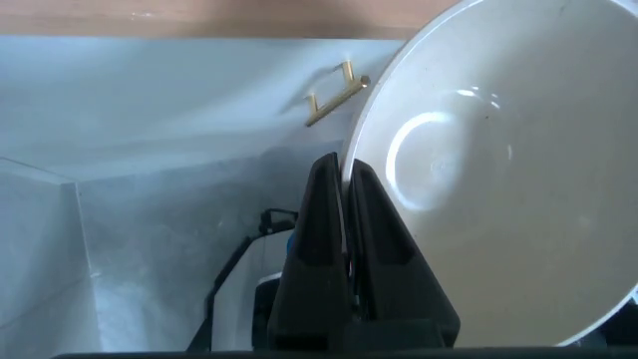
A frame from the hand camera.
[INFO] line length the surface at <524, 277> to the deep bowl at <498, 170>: 0.056 m.
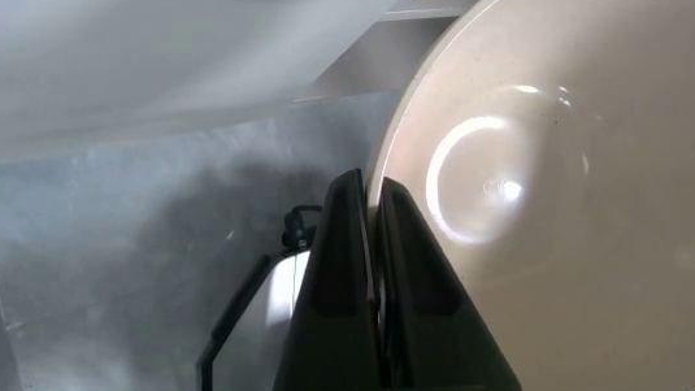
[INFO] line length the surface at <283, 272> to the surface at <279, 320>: 0.057 m.
